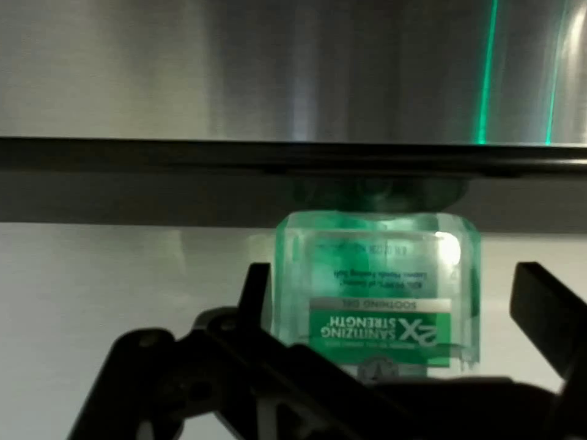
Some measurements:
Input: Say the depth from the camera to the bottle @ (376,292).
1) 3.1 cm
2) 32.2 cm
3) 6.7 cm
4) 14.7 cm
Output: 4
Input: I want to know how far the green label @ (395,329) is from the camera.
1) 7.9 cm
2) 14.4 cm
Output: 2
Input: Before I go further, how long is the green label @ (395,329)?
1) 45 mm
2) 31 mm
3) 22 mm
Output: 1
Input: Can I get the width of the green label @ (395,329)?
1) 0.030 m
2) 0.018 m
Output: 2
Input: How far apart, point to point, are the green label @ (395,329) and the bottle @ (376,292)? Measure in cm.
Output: 1.3 cm
